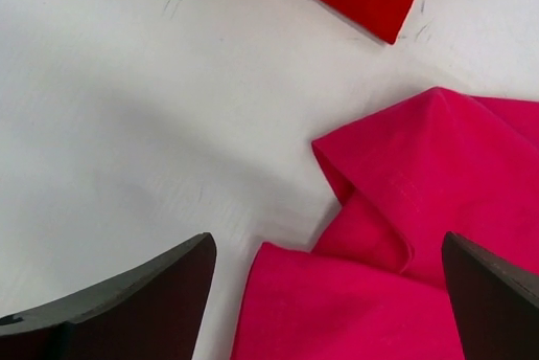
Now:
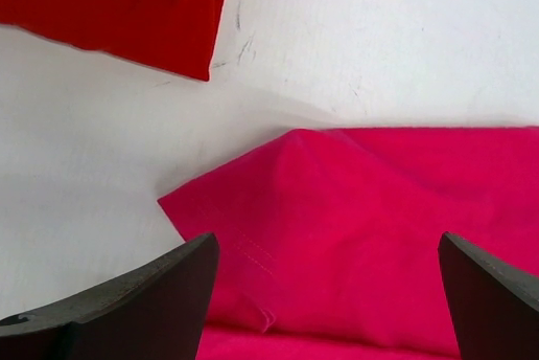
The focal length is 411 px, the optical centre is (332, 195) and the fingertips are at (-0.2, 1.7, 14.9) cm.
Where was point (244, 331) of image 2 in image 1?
[384, 269]
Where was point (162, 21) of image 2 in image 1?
out of view
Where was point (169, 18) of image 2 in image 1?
out of view
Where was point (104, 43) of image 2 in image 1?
out of view
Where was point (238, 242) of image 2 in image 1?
[392, 178]
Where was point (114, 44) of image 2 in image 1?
out of view
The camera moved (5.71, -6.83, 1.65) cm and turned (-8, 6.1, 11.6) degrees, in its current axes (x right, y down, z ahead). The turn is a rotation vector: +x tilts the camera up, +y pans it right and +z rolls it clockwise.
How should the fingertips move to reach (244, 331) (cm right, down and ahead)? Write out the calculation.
Same point in image 1: (384, 269)
Lens distortion: small
Without the rotation = (384, 269) rotated by (8, -6.1, -11.6) degrees = (348, 203)
Parallax in y = 203 - 331 = -128 px
Pixels from centre = 203 - 195 = 8 px
Depth = (focal length × move down - pixels from centre × move ahead) / parallax = (411 × (-6.83) - 8 × 1.65) / (-128) = (-2807.13 - 13.2) / (-128) = -2820.33 / (-128) = 22.0 cm
Right of the camera = (x - centre x) × depth / focal length = (244 - 332) × 22.0 / 411 = -4.7 cm
Down from the camera = (y - centre y) × depth / focal length = (331 - 195) × 22.0 / 411 = 7.3 cm
Offset = (right, down, depth) - fingertips = (-4.7, 7.3, 22.0) - (-0.2, 1.7, 14.9) = (-4.5, 5.6, 7.1) cm
Between the fingers? no
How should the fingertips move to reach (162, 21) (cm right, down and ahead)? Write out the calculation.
Same point in image 1: out of view, so can't triangulate
Depth ≈ 19.4 cm
Right of the camera = (x - centre x) × depth / focal length = (162 - 332) × 19.4 / 411 = -8.0 cm
Down from the camera = (y - centre y) × depth / focal length = (21 - 195) × 19.4 / 411 = -8.2 cm
Offset = (right, down, depth) - fingertips = (-8.0, -8.2, 19.4) - (-0.2, 1.7, 14.9) = (-7.8, -9.9, 4.5) cm
Between the fingers? no
